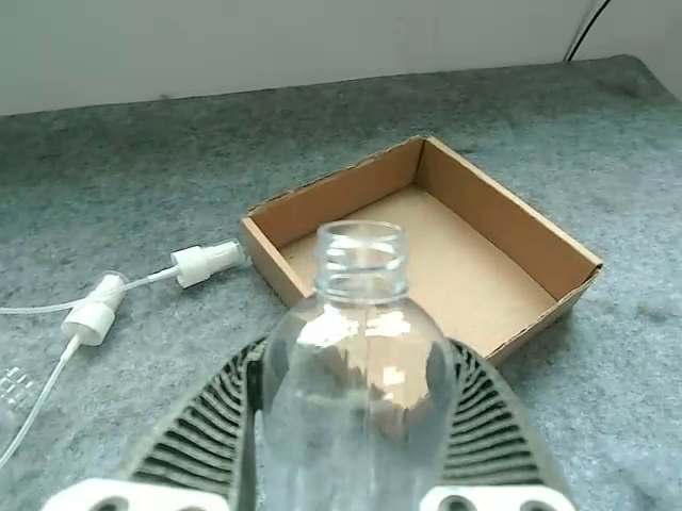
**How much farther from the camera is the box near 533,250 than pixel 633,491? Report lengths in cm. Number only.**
7.5

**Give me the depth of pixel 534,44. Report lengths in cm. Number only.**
50.4

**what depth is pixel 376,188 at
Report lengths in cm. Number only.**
35.7

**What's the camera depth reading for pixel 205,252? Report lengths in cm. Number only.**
30.4

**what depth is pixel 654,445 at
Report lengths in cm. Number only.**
25.6

